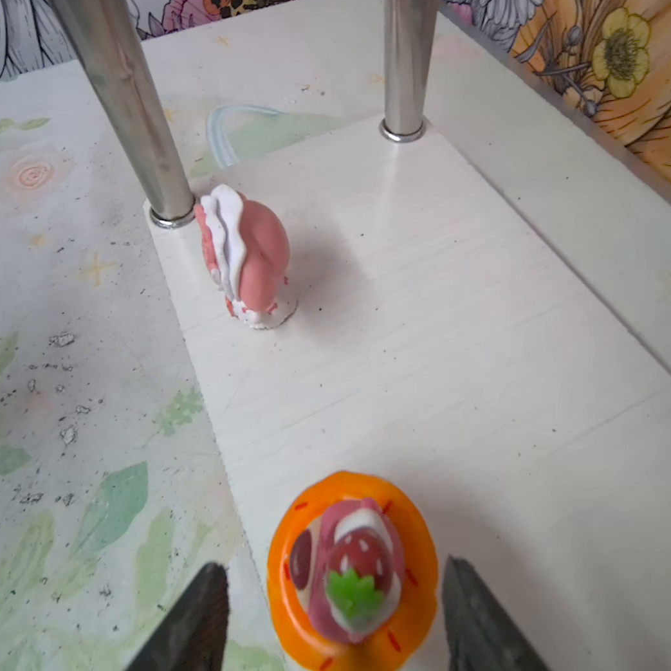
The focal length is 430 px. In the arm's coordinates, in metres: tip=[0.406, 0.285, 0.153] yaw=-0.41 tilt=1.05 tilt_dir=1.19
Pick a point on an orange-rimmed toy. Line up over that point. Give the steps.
Orange-rimmed toy: pixel (343, 662)
Where the gripper would land: (330, 589)
Offset right in the image ≈ 0.003 m
Offset up in the image ≈ -0.014 m
Image right, in the arm's axes = (cos(yaw), sin(yaw)) = (cos(-0.41), sin(-0.41)) = (0.917, -0.399)
Image up, in the arm's axes = (-sin(yaw), cos(yaw)) = (0.399, 0.917)
Move = offset right × image right + offset up × image up = 0.003 × (0.917, -0.399) + (-0.014) × (0.399, 0.917) = (-0.003, -0.014) m
New position = tip + move = (0.406, 0.285) + (-0.003, -0.014) = (0.403, 0.271) m
Length of the move = √((-0.003)² + (-0.014)²) = 0.014 m
Already lined up (within 0.02 m)? 0.014 < 0.02, so yes
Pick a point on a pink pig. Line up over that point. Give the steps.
Pink pig: pixel (245, 244)
Where the gripper would land: (330, 589)
Offset right in the image ≈ -0.034 m
Offset up in the image ≈ 0.114 m
Image right, in the arm's axes = (cos(yaw), sin(yaw)) = (cos(-0.41), sin(-0.41)) = (0.917, -0.399)
Image up, in the arm's axes = (-sin(yaw), cos(yaw)) = (0.399, 0.917)
Move = offset right × image right + offset up × image up = -0.034 × (0.917, -0.399) + 0.114 × (0.399, 0.917) = (0.014, 0.118) m
New position = tip + move = (0.406, 0.285) + (0.014, 0.118) = (0.420, 0.403) m
Length of the move = √(0.014² + 0.118²) = 0.119 m
Already lined up (within 0.02 m)? 0.119 ≥ 0.02, so no
